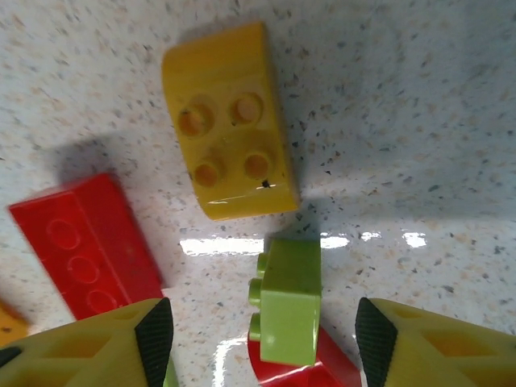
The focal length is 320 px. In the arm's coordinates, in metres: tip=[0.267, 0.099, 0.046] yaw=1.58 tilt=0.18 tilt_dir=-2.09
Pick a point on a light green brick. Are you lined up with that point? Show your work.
Light green brick: pixel (285, 290)
Going straight down, the gripper lands at: (267, 297)
Gap right in the picture ≈ 0.006 m
Gap up in the picture ≈ 0.003 m
Picture right, in the arm's axes = (cos(yaw), sin(yaw)) = (cos(1.58), sin(1.58)) = (-0.009, 1.000)
Picture up, in the arm's axes = (-sin(yaw), cos(yaw)) = (-1.000, -0.009)
Move = gap right × picture right + gap up × picture up = 0.006 × (-0.009, 1.000) + 0.003 × (-1.000, -0.009) = (-0.003, 0.006) m
New position = tip + move = (0.267, 0.099) + (-0.003, 0.006) = (0.264, 0.105) m
Distance to move = √((-0.003)² + 0.006²) = 0.007 m
Lined up (within 0.02 m)? 0.007 < 0.02, so yes
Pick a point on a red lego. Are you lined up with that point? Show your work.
Red lego: pixel (79, 226)
Going straight down, the gripper lands at: (267, 297)
Gap right in the picture ≈ -0.070 m
Gap up in the picture ≈ 0.016 m
Picture right, in the arm's axes = (cos(yaw), sin(yaw)) = (cos(1.58), sin(1.58)) = (-0.009, 1.000)
Picture up, in the arm's axes = (-sin(yaw), cos(yaw)) = (-1.000, -0.009)
Move = gap right × picture right + gap up × picture up = -0.070 × (-0.009, 1.000) + 0.016 × (-1.000, -0.009) = (-0.015, -0.070) m
New position = tip + move = (0.267, 0.099) + (-0.015, -0.070) = (0.252, 0.029) m
Distance to move = √((-0.015)² + (-0.070)²) = 0.072 m
Lined up (within 0.02 m)? 0.072 ≥ 0.02, so no
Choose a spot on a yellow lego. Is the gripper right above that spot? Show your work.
Yellow lego: pixel (219, 82)
Going straight down, the gripper lands at: (267, 297)
Gap right in the picture ≈ -0.015 m
Gap up in the picture ≈ 0.064 m
Picture right, in the arm's axes = (cos(yaw), sin(yaw)) = (cos(1.58), sin(1.58)) = (-0.009, 1.000)
Picture up, in the arm's axes = (-sin(yaw), cos(yaw)) = (-1.000, -0.009)
Move = gap right × picture right + gap up × picture up = -0.015 × (-0.009, 1.000) + 0.064 × (-1.000, -0.009) = (-0.064, -0.016) m
New position = tip + move = (0.267, 0.099) + (-0.064, -0.016) = (0.203, 0.083) m
Distance to move = √((-0.064)² + (-0.016)²) = 0.066 m
Lined up (within 0.02 m)? 0.066 ≥ 0.02, so no
